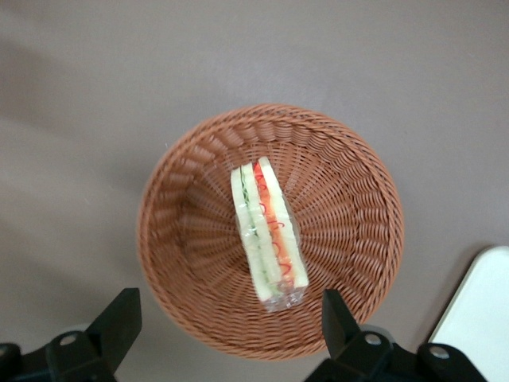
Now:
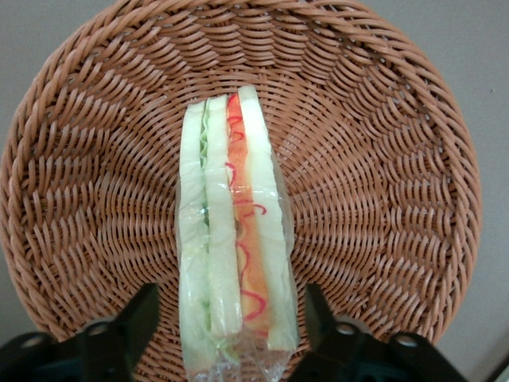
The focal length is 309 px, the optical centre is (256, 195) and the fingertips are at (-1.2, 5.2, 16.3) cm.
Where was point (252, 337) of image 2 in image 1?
[287, 282]
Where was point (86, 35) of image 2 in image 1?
[178, 147]
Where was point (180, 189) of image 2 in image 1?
[238, 219]
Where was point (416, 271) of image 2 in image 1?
[375, 246]
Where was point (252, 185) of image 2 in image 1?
[275, 213]
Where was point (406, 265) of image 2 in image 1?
[370, 243]
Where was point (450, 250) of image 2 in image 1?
[388, 231]
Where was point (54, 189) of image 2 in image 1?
[161, 228]
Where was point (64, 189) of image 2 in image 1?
[165, 227]
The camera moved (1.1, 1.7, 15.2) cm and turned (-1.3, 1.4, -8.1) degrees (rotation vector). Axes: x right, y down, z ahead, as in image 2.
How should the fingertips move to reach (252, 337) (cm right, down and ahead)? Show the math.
Same point in image 1: (287, 282)
Lens distortion: small
With the camera's turn undone = (287, 282) rotated by (1.3, -1.4, 8.1) degrees = (267, 277)
Disparity in y = 277 − 337 = -60 px
Pixels from centre = 277 − 195 = 82 px
Depth = (focal length × move down − pixels from centre × move ahead) ÷ disparity = (309 × 1.7 − 82 × 15.2) ÷ (-60) = (525.3 − 1246.4) ÷ (-60) = -721.1 ÷ (-60) = 12.0 cm
Right of the camera = (x − centre x) × depth ÷ focal length = (252 − 256) × 12.0 ÷ 309 = -0.2 cm
Down from the camera = (y − centre y) × depth ÷ focal length = (337 − 195) × 12.0 ÷ 309 = 5.5 cm
From the fingertips = (right, down, depth) − fingertips = (-0.2, 5.5, 12.0) − (-1.2, 5.2, 16.3) = (1.0, 0.3, -4.3) cm
Would closing now pinch that exact spot? maybe
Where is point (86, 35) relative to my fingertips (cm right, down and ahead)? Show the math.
Same point in image 1: (178, 147)
Lens distortion: small
With the camera's turn undone = (178, 147) rotated by (1.3, -1.4, 8.1) degrees = (178, 128)
Disparity in y = 128 − 35 = 93 px
Pixels from centre = 128 − 195 = -67 px
Depth = (focal length × move down − pixels from centre × move ahead) ÷ disparity = (309 × 1.7 − (-67) × 15.2) ÷ 93 = (525.3 − (-1018.4)) ÷ 93 = 1543.7 ÷ 93 = 16.6 cm
Right of the camera = (x − centre x) × depth ÷ focal length = (86 − 256) × 16.6 ÷ 309 = -9.1 cm
Down from the camera = (y − centre y) × depth ÷ focal length = (35 − 195) × 16.6 ÷ 309 = -8.6 cm
From the fingertips = (right, down, depth) − fingertips = (-9.1, -8.6, 16.6) − (-1.2, 5.2, 16.3) = (-7.9, -13.8, 0.3) cm
Would closing now pinch that exact spot? no
